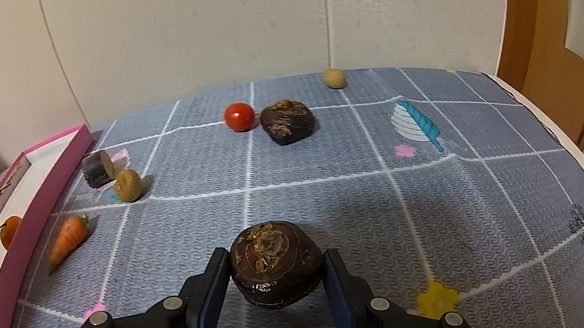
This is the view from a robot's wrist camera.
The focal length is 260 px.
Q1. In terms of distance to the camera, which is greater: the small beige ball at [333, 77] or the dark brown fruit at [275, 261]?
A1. The small beige ball is the more distant one.

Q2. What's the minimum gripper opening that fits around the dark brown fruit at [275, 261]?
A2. It's about 3.8 centimetres across.

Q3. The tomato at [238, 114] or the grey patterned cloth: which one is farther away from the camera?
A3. The farther one is the tomato.

